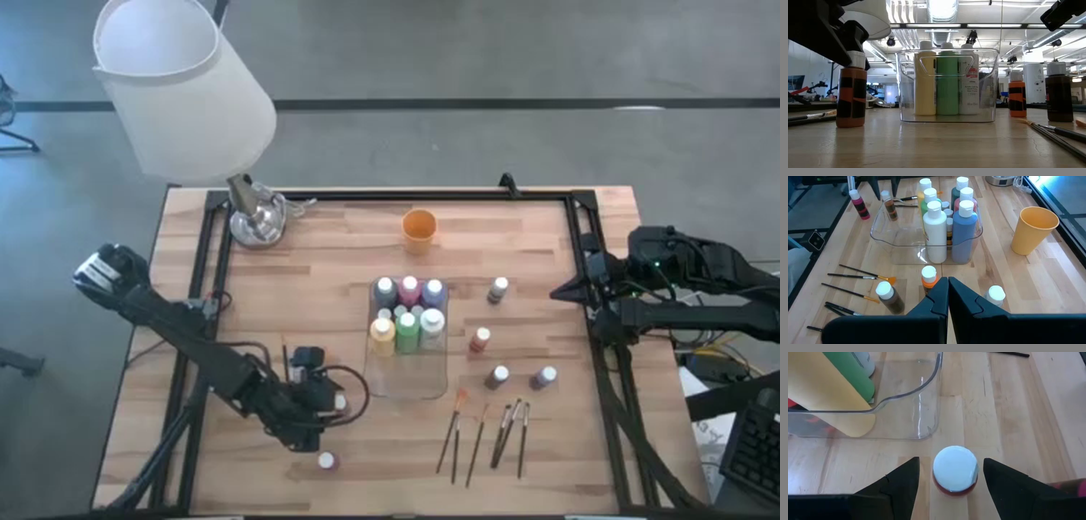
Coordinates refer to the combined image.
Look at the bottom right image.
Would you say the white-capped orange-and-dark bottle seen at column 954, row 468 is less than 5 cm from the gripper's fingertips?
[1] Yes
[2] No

[1] Yes

